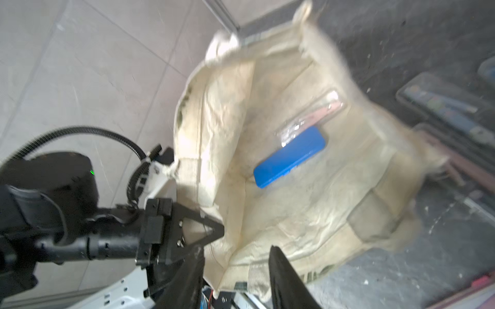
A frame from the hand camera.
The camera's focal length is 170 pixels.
Input: Determine the left-right offset of the canvas bag at (307, 214) from the fingertips. (Unit: inches)
Output: right by 3.9 inches
Input: If the end effector travels 3 inches straight along where it's pointed, does it stop short of the canvas bag at (307, 214)?
Output: yes
